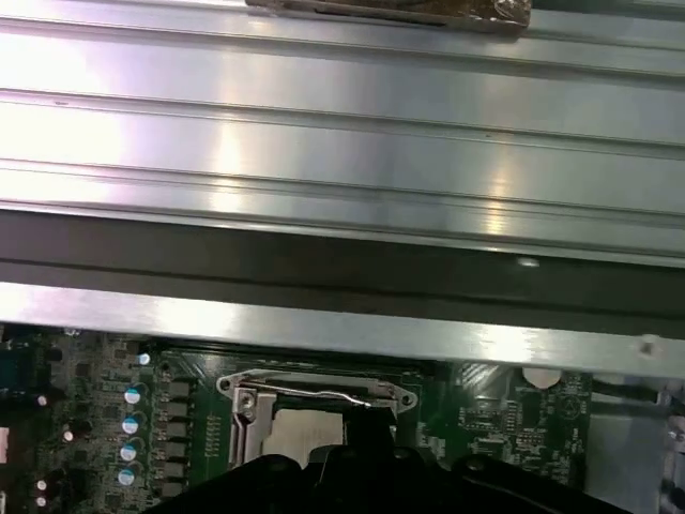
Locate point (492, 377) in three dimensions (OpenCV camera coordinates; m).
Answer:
(0.079, 0.061, 0.223)

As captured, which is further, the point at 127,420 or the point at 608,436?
the point at 608,436

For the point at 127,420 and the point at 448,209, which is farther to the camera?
the point at 448,209

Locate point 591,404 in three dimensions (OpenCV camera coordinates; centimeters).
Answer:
(13.3, 7.6, 22.4)

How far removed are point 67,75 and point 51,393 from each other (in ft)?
0.59

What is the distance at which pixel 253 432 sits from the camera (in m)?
0.22

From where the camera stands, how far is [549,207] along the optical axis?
0.817 feet

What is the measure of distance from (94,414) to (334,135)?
0.20 meters

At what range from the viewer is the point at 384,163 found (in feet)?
0.81

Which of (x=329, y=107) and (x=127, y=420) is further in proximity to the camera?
(x=329, y=107)

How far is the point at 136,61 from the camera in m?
0.24

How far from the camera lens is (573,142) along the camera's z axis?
0.25 m

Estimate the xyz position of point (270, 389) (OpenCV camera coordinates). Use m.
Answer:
(-0.037, 0.066, 0.219)

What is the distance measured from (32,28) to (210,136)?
120 millimetres

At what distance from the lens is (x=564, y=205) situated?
0.816 feet

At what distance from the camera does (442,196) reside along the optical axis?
249mm

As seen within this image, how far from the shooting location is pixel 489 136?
0.811ft

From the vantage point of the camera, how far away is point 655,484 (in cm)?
23.8

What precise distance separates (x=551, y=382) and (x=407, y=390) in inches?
2.93

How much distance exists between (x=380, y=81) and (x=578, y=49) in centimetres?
11.7
